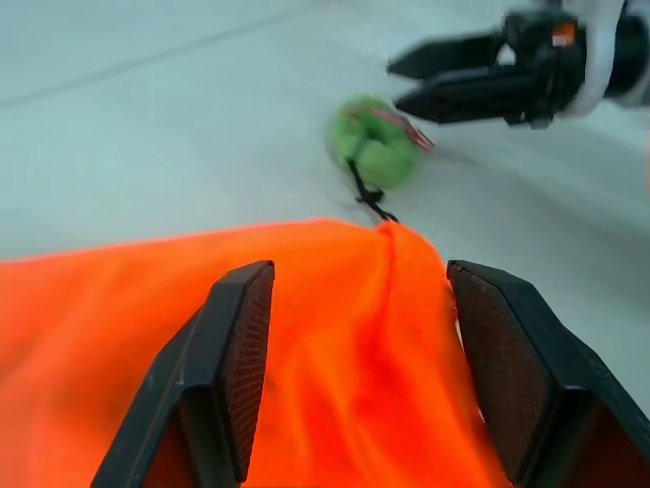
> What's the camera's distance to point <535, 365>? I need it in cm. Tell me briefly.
Roughly 6.4 cm.
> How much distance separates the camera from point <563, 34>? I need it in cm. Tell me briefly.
About 21.2 cm.
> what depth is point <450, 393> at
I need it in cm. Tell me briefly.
8.5 cm.
